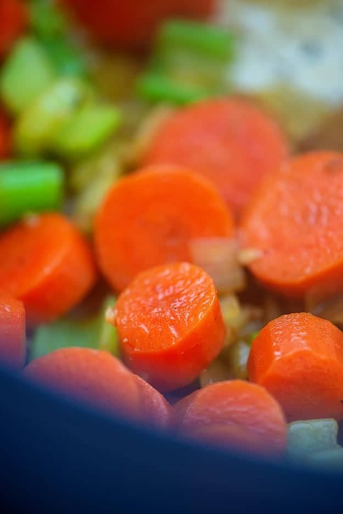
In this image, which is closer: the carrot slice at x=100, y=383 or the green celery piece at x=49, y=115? The carrot slice
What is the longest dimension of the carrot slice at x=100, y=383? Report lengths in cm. About 2.1 centimeters
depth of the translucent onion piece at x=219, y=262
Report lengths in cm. About 16.1 centimeters
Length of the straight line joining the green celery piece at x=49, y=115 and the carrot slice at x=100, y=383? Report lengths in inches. About 3.6 inches
